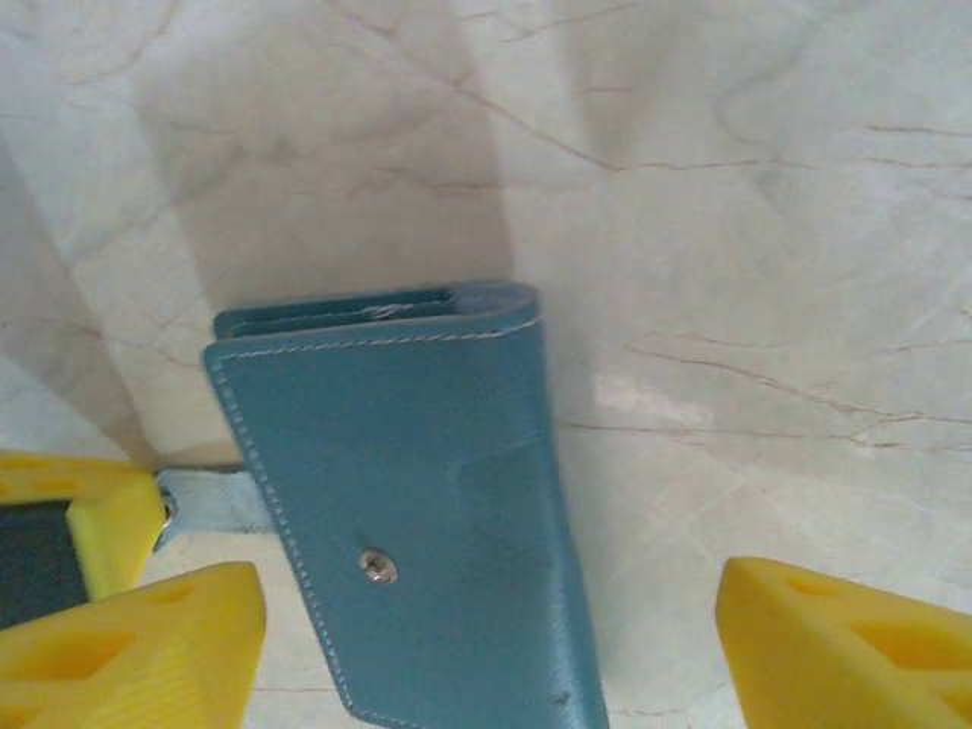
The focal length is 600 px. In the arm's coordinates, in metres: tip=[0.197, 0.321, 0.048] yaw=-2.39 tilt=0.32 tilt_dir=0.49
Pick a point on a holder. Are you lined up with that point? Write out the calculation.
Holder: pixel (410, 501)
Going straight down, the gripper lands at: (518, 524)
Offset right in the image: about -0.021 m
Offset up in the image: about 0.001 m
Image right, in the arm's axes = (cos(yaw), sin(yaw)) = (cos(-2.39), sin(-2.39)) = (-0.731, -0.683)
Image up, in the arm's axes = (-sin(yaw), cos(yaw)) = (0.683, -0.731)
Move = offset right * image right + offset up * image up = -0.021 * (-0.731, -0.683) + 0.001 * (0.683, -0.731) = (0.016, 0.014) m
Target = tip + move = (0.197, 0.321) + (0.016, 0.014) = (0.213, 0.335) m
Distance to move = sqrt(0.016^2 + 0.014^2) = 0.021 m
Lined up (within 0.02 m)? 0.021 >= 0.02, so no
